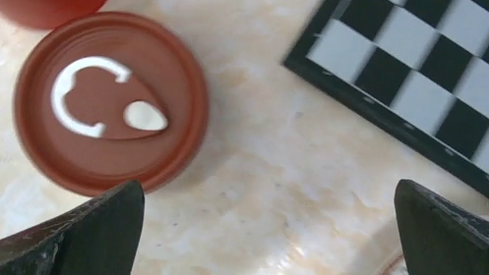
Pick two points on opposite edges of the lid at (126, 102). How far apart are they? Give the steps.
True size: about 11.2 cm
Opposite edges: (14, 108), (207, 98)
Apparent size = sqrt((207 - 14)^2 + (108 - 98)^2) = 193 px
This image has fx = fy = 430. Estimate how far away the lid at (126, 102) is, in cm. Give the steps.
Depth = focal length * true size / apparent size = 430 * 11.2 / 193 = 25.0 cm
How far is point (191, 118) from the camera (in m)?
0.257
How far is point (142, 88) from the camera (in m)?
0.254
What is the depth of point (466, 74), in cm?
31.9
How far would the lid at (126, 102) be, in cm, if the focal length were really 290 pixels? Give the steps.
Depth = focal length * true size / apparent size = 290 * 11.2 / 193 = 16.8 cm
